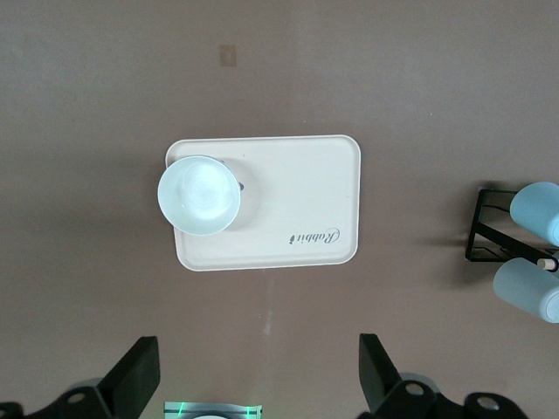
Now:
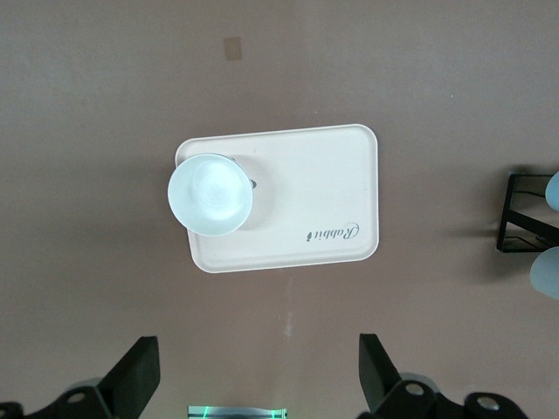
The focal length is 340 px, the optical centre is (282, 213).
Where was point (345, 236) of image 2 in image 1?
[326, 241]
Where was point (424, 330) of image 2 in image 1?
[396, 332]
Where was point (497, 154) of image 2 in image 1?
[469, 170]
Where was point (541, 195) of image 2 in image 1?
[506, 210]
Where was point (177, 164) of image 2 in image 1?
[168, 164]
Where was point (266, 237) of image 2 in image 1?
[251, 239]
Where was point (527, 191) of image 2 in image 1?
[494, 206]
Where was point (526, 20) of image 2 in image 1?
[498, 50]
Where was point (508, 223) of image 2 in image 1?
[476, 235]
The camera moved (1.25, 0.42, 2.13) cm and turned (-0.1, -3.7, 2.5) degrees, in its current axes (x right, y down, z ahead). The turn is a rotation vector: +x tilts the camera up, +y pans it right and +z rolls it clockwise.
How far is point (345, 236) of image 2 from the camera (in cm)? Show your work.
Match in image 1: (326, 241)
Lens distortion: small
With the camera's turn undone = (326, 241) rotated by (0.1, 3.7, -2.5) degrees = (350, 238)
Parallax in x = 350 − 345 = 5 px, too small to triangulate
Depth by eye ≈ 55.6 cm
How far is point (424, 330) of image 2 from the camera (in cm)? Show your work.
Match in image 1: (396, 332)
Lens distortion: small
With the camera's turn undone = (396, 332) rotated by (0.1, 3.7, -2.5) degrees = (426, 329)
Parallax in x = 426 − 424 = 2 px, too small to triangulate
Depth by eye ≈ 61.2 cm
